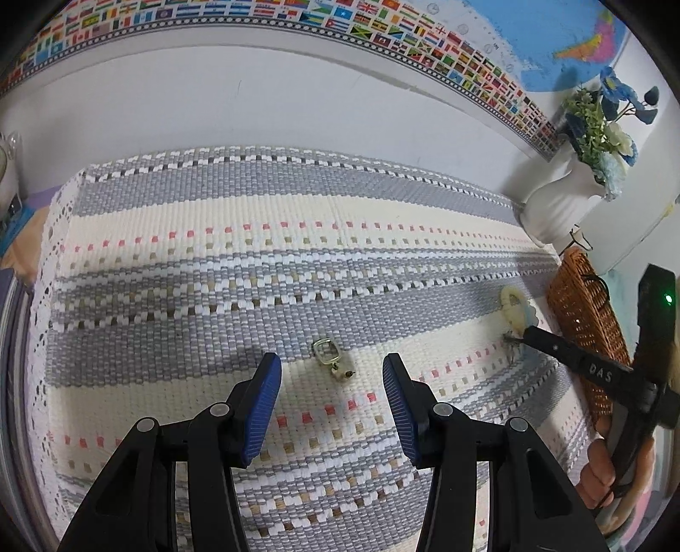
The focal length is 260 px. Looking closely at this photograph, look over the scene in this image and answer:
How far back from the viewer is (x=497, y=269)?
10.00 inches

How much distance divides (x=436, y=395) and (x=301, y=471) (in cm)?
9.5

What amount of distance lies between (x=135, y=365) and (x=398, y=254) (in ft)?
0.647

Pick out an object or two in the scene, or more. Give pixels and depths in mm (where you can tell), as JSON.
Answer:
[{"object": "white vase", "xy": [557, 200]}, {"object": "cream tie", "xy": [512, 308]}, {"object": "woven mat", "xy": [255, 271], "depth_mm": 155}]

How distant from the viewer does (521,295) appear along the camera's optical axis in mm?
244

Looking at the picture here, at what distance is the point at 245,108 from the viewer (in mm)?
170

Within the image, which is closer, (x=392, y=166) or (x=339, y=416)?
(x=339, y=416)

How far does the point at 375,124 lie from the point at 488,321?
0.215 metres

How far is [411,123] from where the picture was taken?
228 mm

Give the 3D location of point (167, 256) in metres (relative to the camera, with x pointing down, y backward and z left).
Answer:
(-0.021, -0.138, 0.104)

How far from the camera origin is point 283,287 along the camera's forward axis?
157 mm

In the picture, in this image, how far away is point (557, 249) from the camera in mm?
458

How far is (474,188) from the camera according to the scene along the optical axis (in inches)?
12.79

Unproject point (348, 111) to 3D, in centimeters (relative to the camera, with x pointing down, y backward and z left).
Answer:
(-16.5, -20.1, -1.2)

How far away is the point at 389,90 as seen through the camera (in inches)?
7.43

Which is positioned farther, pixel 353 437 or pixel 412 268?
pixel 412 268

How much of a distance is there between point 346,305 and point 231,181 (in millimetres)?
128
